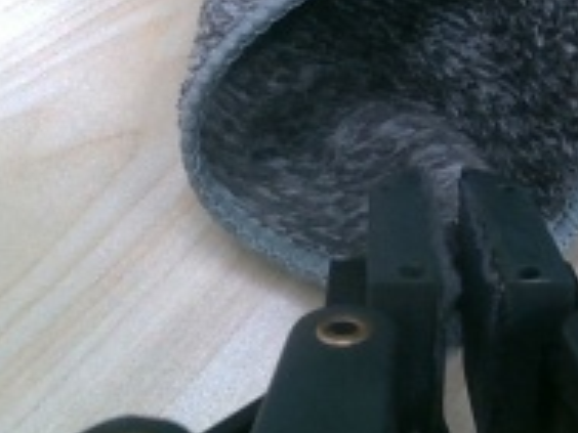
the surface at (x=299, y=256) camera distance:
11.3 centimetres.
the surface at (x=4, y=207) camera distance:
14.1 centimetres.
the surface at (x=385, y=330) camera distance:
7.1 centimetres.
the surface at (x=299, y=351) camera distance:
6.9 centimetres.
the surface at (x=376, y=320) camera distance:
7.2 centimetres.
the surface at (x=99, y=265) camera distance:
13.4 centimetres.
